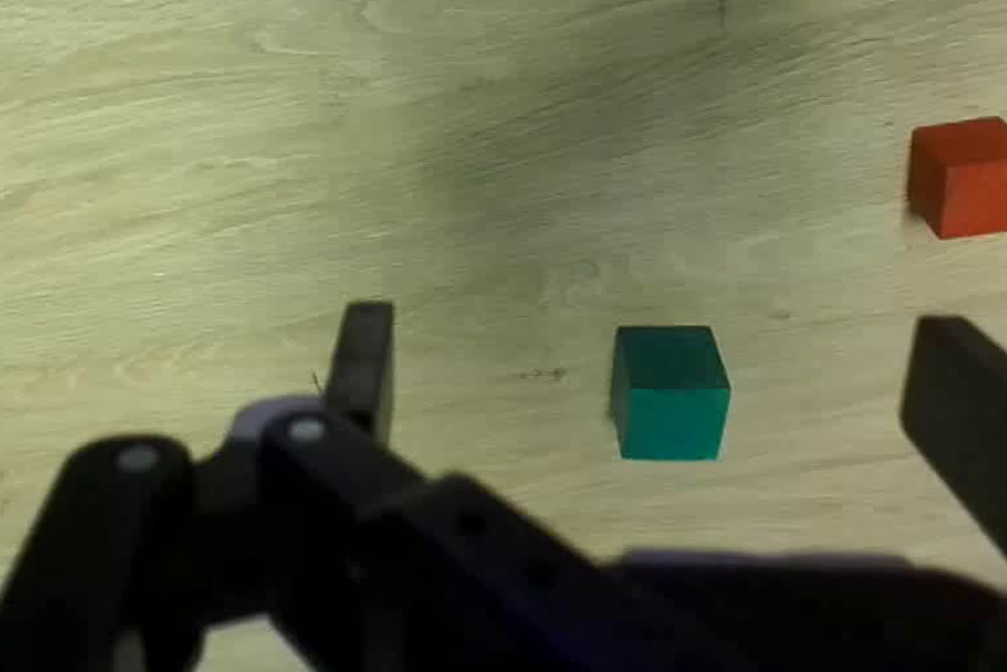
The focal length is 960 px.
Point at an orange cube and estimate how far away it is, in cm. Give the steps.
Position in the image: (974, 177)
Opposite edges: (965, 120), (978, 236)
Apparent size = sqrt((978 - 965)^2 + (236 - 120)^2) = 117 px
Physical size ≈ 5.4 cm
Distance from the camera = focal length * physical size / apparent size = 960 * 5.4 / 117 = 44.3 cm
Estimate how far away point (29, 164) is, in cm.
45.5
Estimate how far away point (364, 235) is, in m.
0.479
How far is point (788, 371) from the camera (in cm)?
53.2
